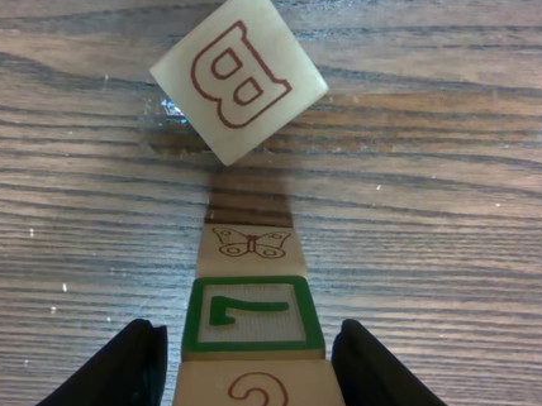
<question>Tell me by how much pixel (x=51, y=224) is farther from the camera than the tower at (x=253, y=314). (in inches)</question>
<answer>~1.6 in</answer>
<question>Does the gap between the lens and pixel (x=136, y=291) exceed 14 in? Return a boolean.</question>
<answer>false</answer>
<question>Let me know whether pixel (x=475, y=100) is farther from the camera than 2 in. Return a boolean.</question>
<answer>true</answer>
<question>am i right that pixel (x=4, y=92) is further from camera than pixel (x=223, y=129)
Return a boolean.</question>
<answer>true</answer>
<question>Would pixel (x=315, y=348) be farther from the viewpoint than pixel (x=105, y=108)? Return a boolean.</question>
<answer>false</answer>
